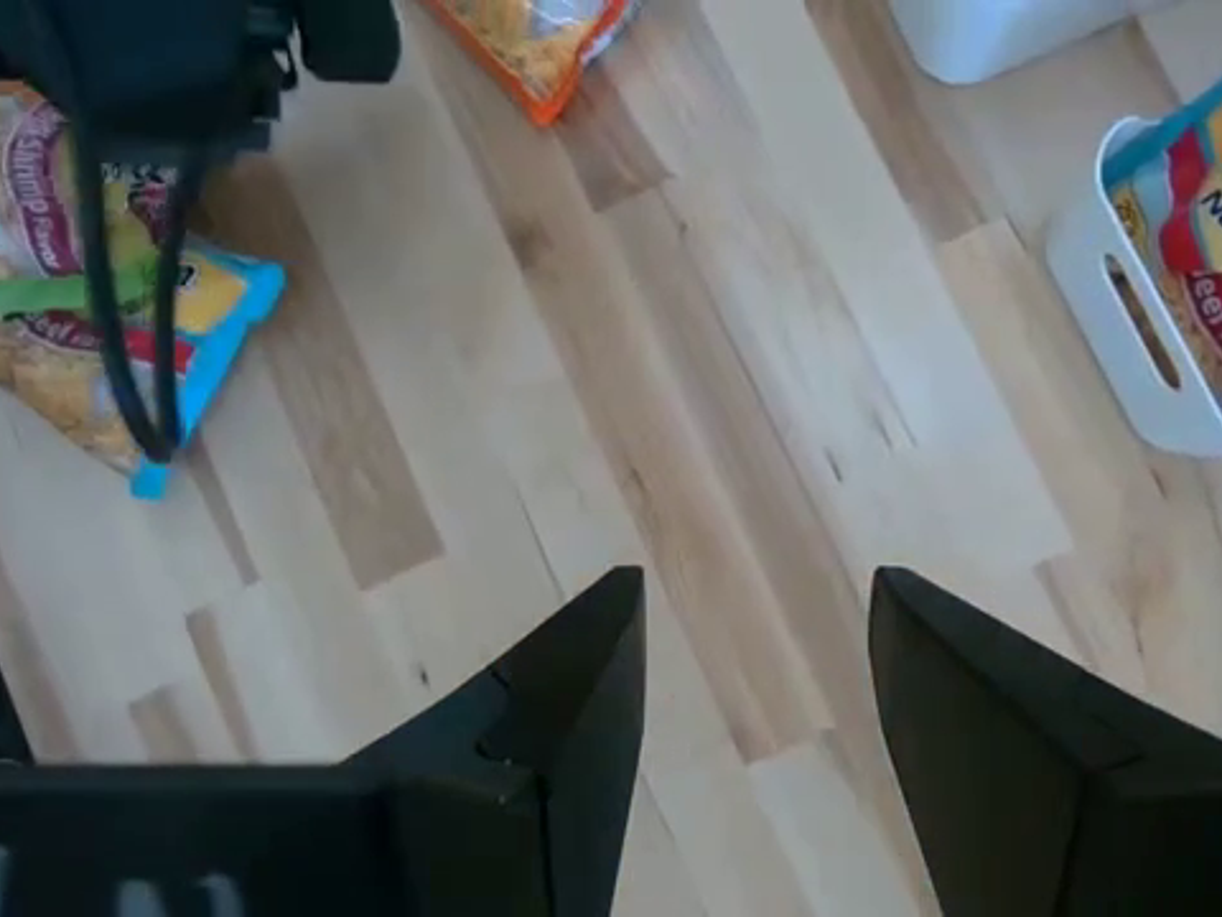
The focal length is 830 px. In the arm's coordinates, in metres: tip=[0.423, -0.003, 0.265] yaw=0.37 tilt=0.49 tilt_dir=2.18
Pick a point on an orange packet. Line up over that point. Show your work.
Orange packet: at (528, 36)
Spot straight below the gripper: (788, 575)
Offset right in the picture: about -0.113 m
Offset up in the picture: about 0.242 m
Picture right, in the arm's axes = (cos(yaw), sin(yaw)) = (cos(0.37), sin(0.37)) = (0.932, 0.362)
Picture up, in the arm's axes = (-sin(yaw), cos(yaw)) = (-0.362, 0.932)
Move = offset right * picture right + offset up * picture up = -0.113 * (0.932, 0.362) + 0.242 * (-0.362, 0.932) = (-0.193, 0.185) m
Goal = tip + move = (0.423, -0.003) + (-0.193, 0.185) = (0.230, 0.182) m
Distance to move = sqrt((-0.193)^2 + 0.185^2) = 0.267 m
Lined up to begin with (within 0.02 m)? 0.267 >= 0.02, so no
